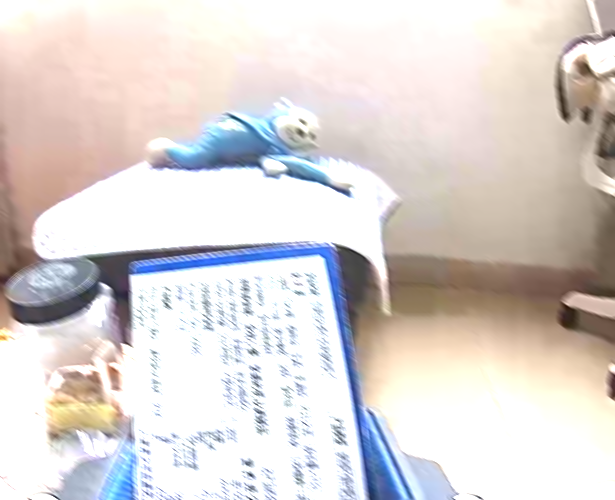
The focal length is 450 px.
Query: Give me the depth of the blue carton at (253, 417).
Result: 99 mm
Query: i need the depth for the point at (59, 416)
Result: 378 mm
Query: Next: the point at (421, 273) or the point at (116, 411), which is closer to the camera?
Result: the point at (116, 411)
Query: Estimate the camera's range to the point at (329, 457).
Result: 96 mm
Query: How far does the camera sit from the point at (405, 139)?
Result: 1183 mm
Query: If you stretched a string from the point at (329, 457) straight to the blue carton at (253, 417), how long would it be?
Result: 20 mm
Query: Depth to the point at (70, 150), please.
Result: 1210 mm
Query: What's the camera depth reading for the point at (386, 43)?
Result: 1091 mm
